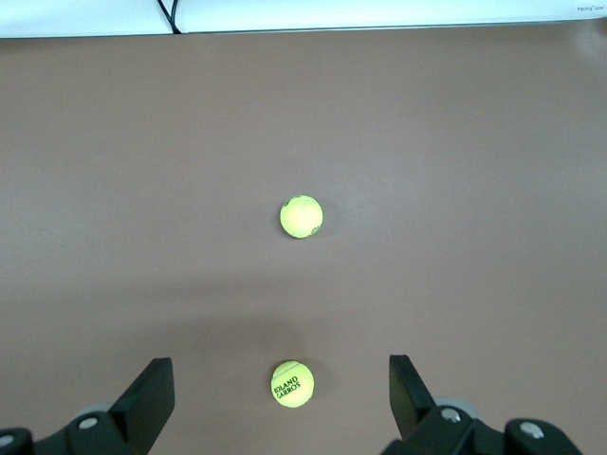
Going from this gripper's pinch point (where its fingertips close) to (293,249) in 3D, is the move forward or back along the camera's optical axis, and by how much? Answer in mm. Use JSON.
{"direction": "forward", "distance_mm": 452}

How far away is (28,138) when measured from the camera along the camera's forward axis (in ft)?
1.984

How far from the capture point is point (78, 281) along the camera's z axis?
23.77 inches

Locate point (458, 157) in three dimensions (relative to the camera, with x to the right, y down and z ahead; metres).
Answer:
(0.262, -0.122, 0.626)

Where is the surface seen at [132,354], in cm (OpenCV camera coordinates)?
(-28.8, 20.9, 60.5)

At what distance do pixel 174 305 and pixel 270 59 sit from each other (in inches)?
17.53

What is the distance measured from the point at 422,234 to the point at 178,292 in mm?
421

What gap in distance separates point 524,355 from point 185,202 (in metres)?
0.635

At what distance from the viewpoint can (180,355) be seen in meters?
0.608

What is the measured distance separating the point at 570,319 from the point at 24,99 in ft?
3.281

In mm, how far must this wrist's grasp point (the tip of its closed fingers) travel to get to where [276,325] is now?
463

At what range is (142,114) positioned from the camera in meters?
0.611

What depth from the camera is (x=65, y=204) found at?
23.81 inches

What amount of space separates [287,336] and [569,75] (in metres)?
0.664

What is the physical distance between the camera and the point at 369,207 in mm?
621

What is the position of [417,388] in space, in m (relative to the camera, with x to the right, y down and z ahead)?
(0.037, 0.052, 0.120)

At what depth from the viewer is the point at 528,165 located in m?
0.630

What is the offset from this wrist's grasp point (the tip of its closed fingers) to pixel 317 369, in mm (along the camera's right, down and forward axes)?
(30, 176, 451)

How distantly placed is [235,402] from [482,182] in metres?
0.560

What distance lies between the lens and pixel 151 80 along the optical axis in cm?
61.3

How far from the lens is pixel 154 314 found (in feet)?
1.992

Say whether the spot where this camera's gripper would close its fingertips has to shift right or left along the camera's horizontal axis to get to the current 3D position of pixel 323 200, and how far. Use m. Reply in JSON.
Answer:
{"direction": "right", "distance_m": 0.041}
